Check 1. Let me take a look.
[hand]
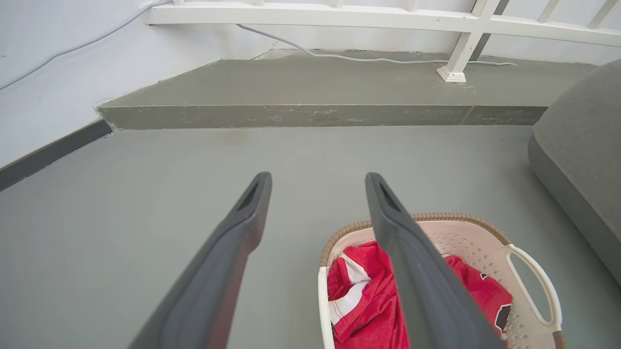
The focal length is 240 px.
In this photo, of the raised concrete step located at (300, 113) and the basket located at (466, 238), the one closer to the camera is the basket.
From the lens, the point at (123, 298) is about 37.8 cm away.
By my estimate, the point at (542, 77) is 78.3 cm from the camera.
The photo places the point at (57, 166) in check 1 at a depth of 53.8 cm.
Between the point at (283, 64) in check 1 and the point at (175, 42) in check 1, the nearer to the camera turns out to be the point at (175, 42) in check 1.
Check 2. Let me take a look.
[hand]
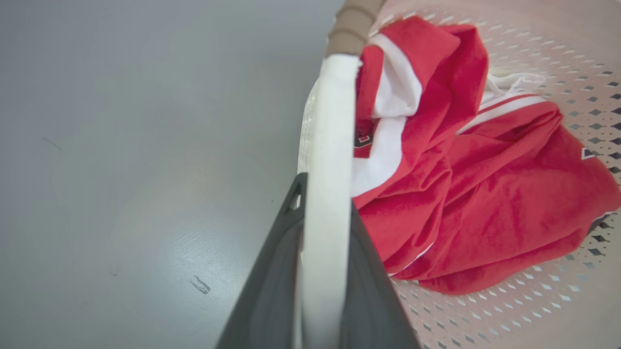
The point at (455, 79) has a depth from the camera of 13.7 cm.
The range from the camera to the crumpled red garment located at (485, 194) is 17.4 cm.
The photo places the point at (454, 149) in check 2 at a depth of 18.1 cm.
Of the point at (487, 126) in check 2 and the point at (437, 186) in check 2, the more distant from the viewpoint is the point at (487, 126) in check 2.
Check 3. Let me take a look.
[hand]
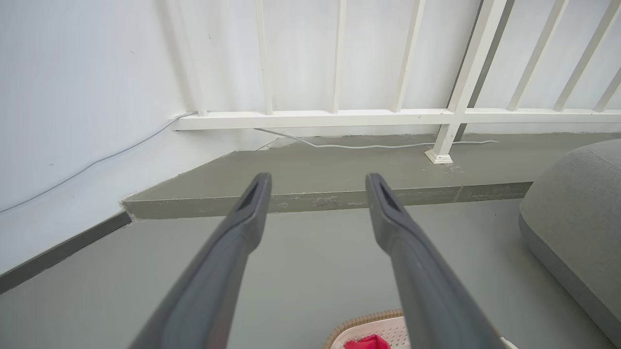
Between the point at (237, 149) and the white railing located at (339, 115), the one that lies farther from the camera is the point at (237, 149).
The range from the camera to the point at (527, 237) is 56.2 cm.
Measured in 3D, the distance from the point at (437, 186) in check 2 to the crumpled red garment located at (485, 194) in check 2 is 6.5 cm.
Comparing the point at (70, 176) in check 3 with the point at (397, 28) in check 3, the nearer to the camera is the point at (70, 176) in check 3.
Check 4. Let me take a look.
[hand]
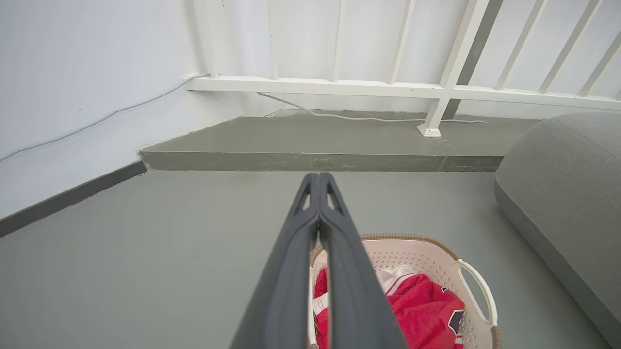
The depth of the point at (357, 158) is 77.1 cm.
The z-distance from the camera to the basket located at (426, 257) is 46.3 cm.
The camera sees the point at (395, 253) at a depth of 47.3 cm.
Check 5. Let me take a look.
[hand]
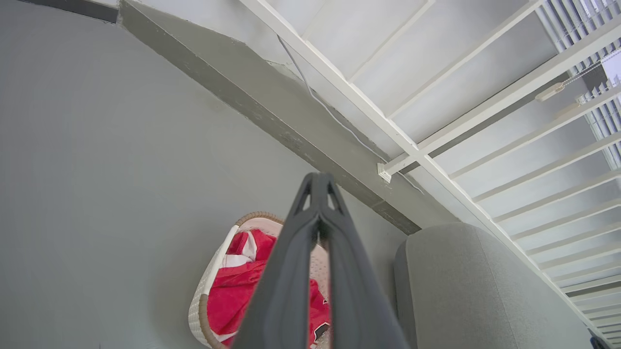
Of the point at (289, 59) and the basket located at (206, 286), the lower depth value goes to the basket located at (206, 286).
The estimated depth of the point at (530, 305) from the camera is 50.7 cm.
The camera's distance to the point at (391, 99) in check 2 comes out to 11.7 cm.
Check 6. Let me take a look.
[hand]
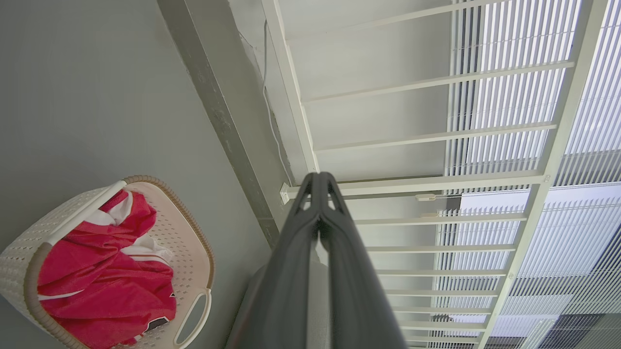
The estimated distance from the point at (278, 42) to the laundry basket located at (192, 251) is 60.3 cm.
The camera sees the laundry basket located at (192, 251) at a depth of 47.4 cm.
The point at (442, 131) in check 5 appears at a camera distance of 83.0 cm.
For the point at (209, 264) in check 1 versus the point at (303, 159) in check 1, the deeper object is the point at (303, 159) in check 1.
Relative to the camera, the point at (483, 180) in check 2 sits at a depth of 17.3 cm.
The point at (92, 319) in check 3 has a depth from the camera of 45.9 cm.
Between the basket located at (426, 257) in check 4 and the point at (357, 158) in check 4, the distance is 38.0 cm.
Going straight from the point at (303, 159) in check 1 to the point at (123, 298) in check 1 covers 43.7 cm.
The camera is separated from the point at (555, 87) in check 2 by 17.7 cm.
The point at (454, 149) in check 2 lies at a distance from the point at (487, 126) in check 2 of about 3.6 cm.
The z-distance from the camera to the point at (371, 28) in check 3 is 78.4 cm.
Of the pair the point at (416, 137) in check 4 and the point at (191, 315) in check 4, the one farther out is the point at (416, 137) in check 4.
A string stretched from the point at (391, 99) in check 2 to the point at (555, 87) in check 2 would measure 17.1 cm.
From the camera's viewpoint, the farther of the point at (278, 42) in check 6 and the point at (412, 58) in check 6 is the point at (412, 58) in check 6.
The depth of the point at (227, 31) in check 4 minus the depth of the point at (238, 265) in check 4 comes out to 21.3 cm.
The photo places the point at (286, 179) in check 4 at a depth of 75.7 cm.
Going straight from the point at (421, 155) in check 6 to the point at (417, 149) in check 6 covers 3.6 cm.
